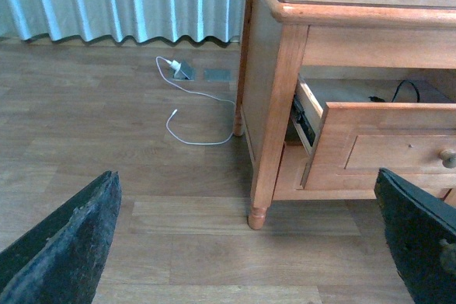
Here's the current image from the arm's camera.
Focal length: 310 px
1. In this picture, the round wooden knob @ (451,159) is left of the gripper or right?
right
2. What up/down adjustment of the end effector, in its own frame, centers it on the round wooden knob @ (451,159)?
down by 18.4 centimeters
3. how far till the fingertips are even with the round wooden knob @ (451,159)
25.7 centimeters
